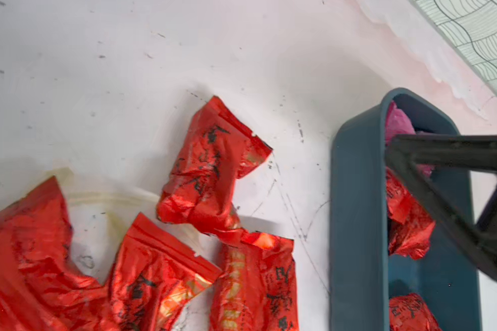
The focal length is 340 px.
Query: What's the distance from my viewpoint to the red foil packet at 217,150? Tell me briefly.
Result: That's 21.1 centimeters.
